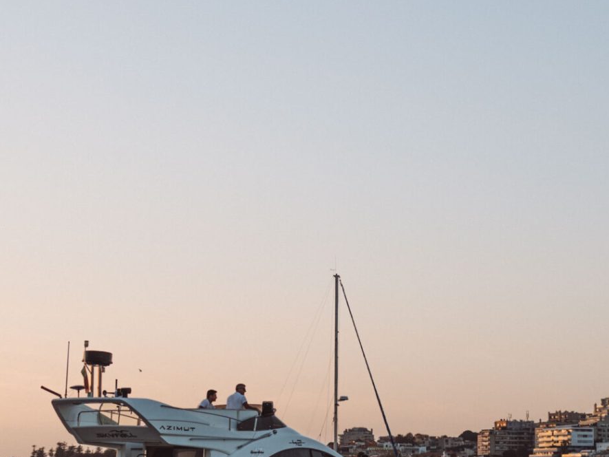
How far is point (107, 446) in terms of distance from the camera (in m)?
29.1

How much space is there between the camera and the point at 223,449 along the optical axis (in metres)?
28.1

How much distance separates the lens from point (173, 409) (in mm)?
27508

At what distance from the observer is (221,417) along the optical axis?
28.4 meters

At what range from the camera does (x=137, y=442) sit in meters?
28.1

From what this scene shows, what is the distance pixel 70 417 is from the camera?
27.8 metres

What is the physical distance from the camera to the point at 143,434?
90.5 ft
